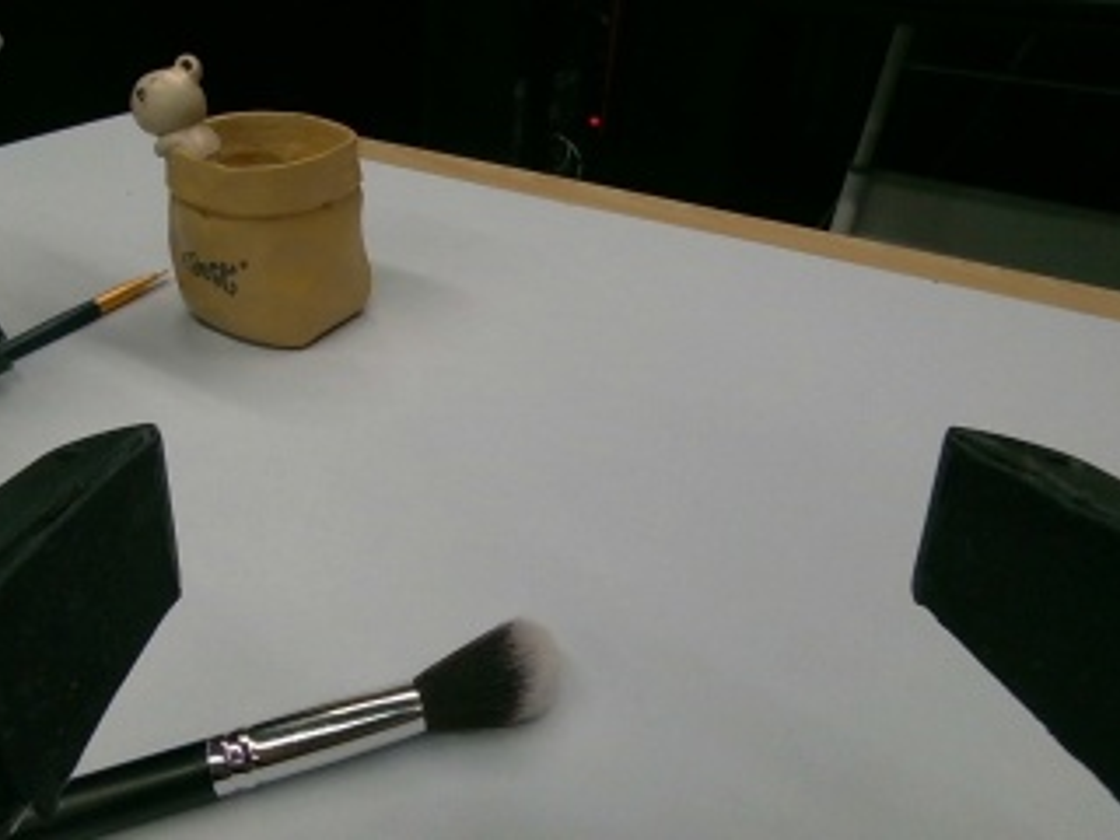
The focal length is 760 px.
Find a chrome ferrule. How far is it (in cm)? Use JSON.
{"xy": [337, 729], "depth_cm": 16.3}
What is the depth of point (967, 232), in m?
1.47
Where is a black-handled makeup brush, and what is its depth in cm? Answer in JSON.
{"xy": [484, 691], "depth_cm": 16.7}
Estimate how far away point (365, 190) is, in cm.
47.2
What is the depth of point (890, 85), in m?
1.39
